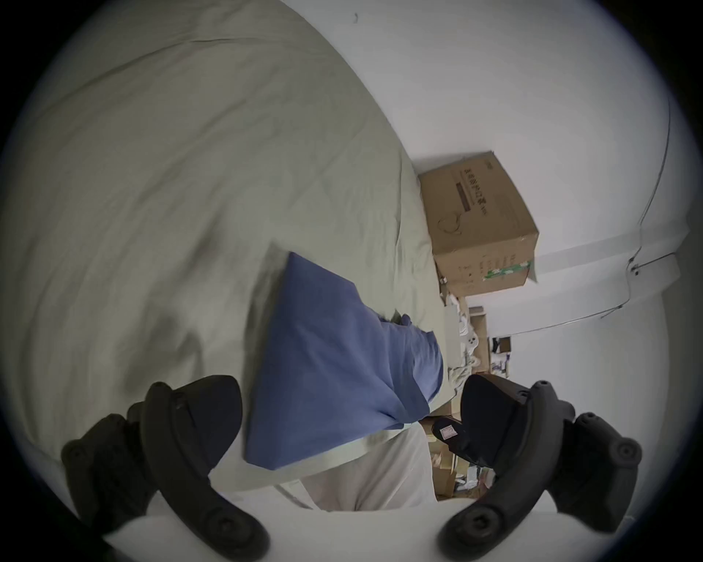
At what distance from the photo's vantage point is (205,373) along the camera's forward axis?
103mm

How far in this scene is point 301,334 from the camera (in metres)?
0.154

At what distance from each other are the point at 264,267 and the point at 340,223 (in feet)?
0.446

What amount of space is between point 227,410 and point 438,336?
28.05 inches

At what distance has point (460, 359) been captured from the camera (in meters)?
0.778

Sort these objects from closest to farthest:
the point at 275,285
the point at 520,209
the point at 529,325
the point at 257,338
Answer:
the point at 257,338 < the point at 275,285 < the point at 520,209 < the point at 529,325

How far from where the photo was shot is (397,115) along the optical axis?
31.43 inches

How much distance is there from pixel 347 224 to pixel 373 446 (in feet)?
1.050

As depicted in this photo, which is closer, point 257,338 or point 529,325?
point 257,338

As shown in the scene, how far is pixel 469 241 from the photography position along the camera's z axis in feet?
2.595

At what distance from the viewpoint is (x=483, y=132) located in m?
0.776

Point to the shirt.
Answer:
(334, 360)

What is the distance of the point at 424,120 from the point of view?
800mm

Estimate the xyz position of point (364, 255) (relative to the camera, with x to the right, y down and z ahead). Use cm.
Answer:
(1.9, -3.8, 30.2)

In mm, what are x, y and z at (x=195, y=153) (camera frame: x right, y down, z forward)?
(-120, -99, 110)

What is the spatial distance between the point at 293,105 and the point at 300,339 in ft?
0.987

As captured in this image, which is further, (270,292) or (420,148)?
(420,148)

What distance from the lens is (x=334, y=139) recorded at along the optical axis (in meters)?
0.296
